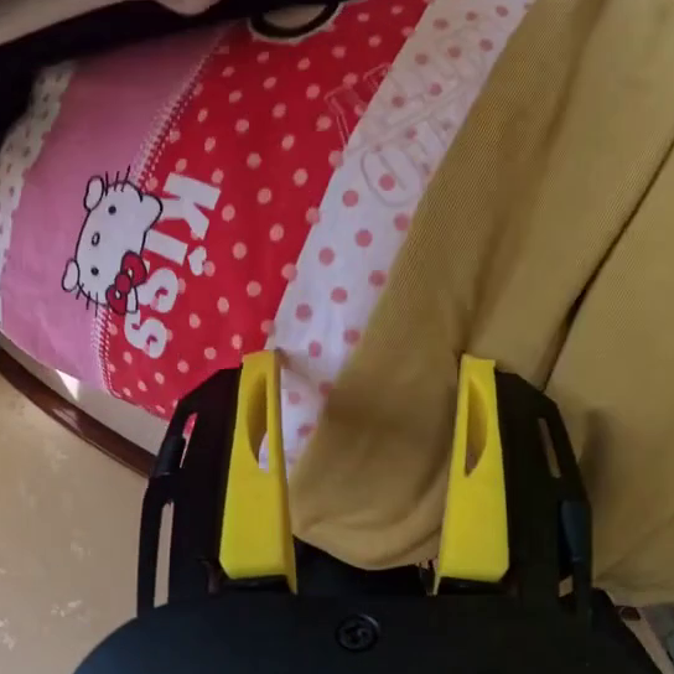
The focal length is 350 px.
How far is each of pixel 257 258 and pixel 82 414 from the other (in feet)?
4.74

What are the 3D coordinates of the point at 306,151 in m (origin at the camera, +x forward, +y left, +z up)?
(0.188, 0.019, 0.107)

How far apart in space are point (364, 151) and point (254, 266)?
9.1cm

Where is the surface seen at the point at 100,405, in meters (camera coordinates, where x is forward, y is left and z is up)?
(1.186, 0.932, -0.249)

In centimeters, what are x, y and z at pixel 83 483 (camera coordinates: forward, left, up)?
(99.0, 91.3, -49.3)

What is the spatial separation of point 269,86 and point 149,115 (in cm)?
8.5

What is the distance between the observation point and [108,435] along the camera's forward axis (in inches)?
45.25

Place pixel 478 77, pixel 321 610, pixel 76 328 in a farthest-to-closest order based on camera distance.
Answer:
pixel 76 328 → pixel 478 77 → pixel 321 610

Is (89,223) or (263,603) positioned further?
(89,223)

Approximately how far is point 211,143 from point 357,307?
0.14m

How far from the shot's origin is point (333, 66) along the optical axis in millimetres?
178

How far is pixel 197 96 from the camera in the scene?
18.8cm

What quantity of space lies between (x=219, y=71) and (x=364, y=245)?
6.05 inches

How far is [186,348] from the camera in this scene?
216mm

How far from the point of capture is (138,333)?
22.2 cm

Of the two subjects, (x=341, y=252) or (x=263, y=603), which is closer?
(x=263, y=603)

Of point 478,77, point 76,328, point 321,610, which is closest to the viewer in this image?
point 321,610

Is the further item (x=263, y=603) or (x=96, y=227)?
(x=96, y=227)

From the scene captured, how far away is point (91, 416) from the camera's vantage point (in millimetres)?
1201

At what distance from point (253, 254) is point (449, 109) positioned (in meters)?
0.14

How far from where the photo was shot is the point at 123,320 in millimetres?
221

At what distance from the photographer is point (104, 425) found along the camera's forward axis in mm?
1193

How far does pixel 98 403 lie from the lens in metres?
1.19
